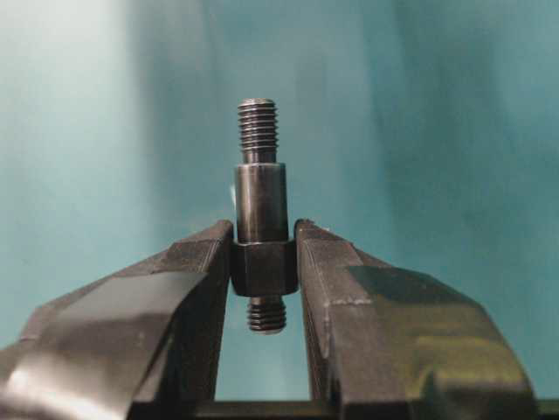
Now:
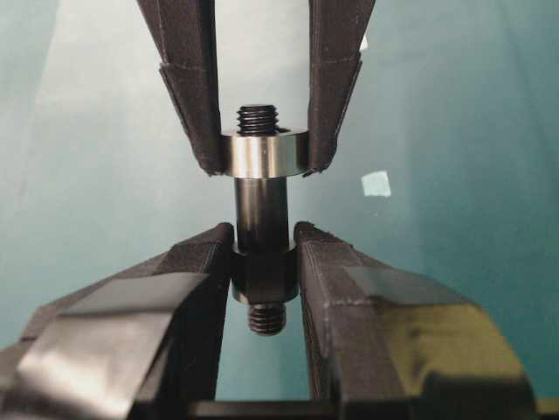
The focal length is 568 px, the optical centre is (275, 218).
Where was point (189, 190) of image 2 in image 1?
[16, 15]
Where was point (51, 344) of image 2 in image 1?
on the gripper
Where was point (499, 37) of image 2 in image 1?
out of view
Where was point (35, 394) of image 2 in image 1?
on the gripper
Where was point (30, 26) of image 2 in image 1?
out of view
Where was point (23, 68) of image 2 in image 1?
out of view
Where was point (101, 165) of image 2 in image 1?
out of view
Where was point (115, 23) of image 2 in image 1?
out of view
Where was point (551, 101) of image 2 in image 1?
out of view
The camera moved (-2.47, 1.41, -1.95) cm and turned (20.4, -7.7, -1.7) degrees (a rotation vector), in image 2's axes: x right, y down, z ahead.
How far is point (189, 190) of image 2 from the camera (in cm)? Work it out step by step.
Same point in image 1: (16, 15)
Lens distortion: small
Corrected for the turn = (16, 15) rotated by (-20.4, 7.7, 1.7) degrees = (118, 224)
Disparity in x = 118 - 189 = -71 px
Pixels from centre = 118 - 275 = -157 px
Depth = (focal length · move right - pixels from centre · move ahead) / disparity = (568 · (-2.47) - (-157) · (-1.95)) / (-71) = (-1402.96 - 306.15) / (-71) = -1709.11 / (-71) = 24.1 cm
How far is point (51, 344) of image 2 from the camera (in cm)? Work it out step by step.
Same point in image 1: it moves with the camera, so can't triangulate
Estimated depth ≈ 7.1 cm
